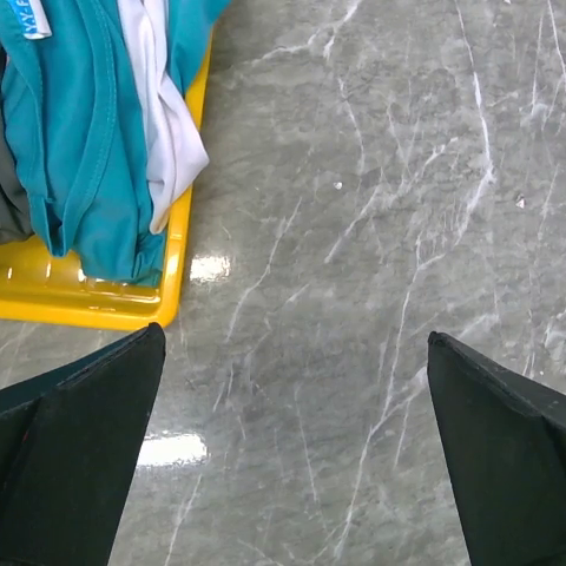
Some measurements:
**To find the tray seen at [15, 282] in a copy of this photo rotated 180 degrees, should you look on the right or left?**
right

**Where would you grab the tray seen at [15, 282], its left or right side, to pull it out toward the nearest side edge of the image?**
left

